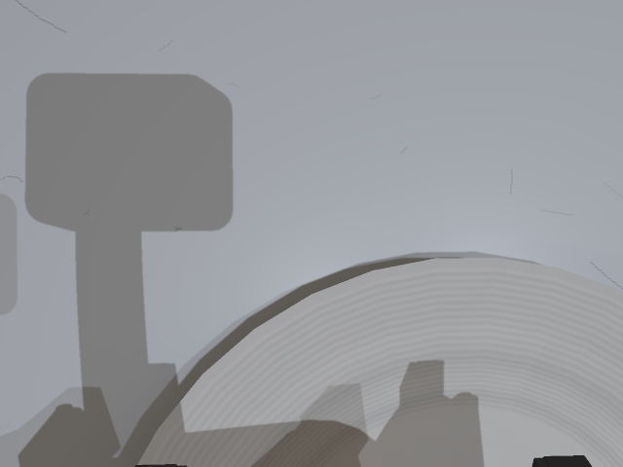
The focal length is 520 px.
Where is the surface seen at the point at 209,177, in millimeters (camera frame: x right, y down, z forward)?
(-36, -20, 188)

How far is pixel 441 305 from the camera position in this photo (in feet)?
0.578

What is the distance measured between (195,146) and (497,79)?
0.382 feet

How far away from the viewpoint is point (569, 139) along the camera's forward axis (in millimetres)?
199

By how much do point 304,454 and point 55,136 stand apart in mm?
139

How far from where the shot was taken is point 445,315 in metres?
0.177

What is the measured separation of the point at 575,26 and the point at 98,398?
0.732 ft

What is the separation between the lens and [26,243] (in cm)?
18.1

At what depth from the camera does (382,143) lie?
0.194 metres

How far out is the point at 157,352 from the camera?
0.595 ft

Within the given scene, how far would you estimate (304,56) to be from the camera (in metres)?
0.194

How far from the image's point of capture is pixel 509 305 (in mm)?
178

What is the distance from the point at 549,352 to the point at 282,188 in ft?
0.358

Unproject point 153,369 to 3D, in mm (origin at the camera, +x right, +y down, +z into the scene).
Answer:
(-55, 47, 181)

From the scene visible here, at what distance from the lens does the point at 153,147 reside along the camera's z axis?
18.7 centimetres

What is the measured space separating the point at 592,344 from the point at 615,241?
0.142 ft

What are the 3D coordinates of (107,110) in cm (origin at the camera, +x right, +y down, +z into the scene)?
(-7.3, -4.4, 18.7)

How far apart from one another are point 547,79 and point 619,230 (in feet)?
0.208
